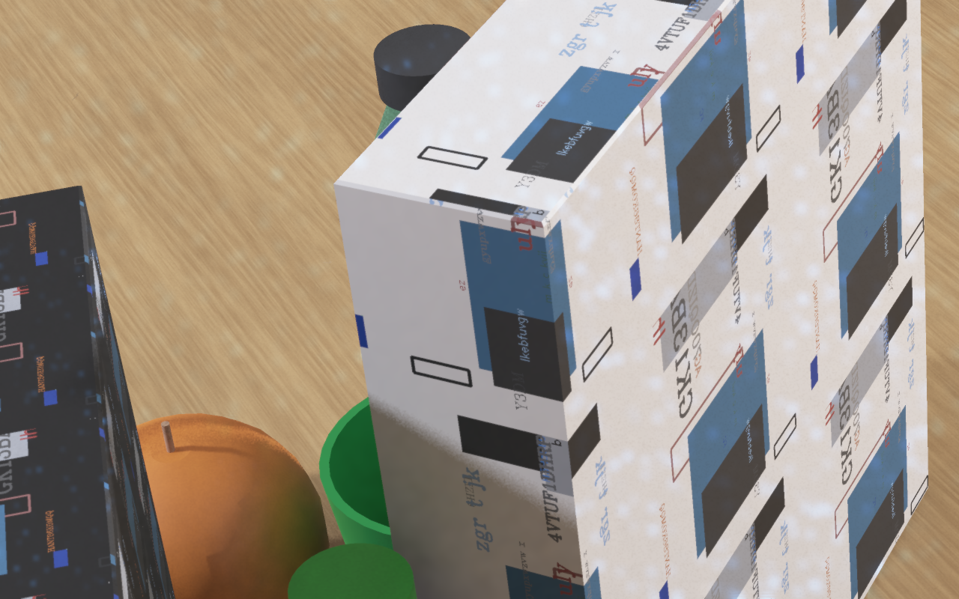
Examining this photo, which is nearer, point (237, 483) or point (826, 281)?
point (826, 281)

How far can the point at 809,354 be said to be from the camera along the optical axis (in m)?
0.78

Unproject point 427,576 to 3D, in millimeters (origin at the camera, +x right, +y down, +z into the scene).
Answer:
(-13, 68, 691)

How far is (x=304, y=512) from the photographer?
0.85 metres

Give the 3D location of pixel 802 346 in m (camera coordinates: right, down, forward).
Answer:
(0.089, 0.013, 0.771)

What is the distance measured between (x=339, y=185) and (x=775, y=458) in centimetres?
19.4

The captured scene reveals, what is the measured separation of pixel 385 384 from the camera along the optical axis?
2.159 ft

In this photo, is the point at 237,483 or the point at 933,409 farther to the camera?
the point at 933,409

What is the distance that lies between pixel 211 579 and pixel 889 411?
0.21 metres

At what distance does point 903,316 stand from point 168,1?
18.95 inches

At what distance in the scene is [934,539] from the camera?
0.89 meters

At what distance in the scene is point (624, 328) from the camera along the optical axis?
2.154 feet

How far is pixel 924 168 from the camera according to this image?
41.72 inches

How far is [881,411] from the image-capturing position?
0.85m

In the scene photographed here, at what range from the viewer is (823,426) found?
801 mm

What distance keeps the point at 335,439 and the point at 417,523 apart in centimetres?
15.5

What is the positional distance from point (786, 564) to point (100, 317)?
0.746 ft

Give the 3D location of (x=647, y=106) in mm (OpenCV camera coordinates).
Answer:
(39, -44, 643)

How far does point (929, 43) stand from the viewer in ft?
3.71

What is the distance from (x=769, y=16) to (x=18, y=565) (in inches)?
9.52

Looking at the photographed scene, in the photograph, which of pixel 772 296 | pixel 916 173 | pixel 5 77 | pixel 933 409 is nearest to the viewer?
pixel 772 296

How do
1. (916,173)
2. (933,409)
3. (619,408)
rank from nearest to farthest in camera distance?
(619,408)
(916,173)
(933,409)

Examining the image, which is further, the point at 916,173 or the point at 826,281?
the point at 916,173
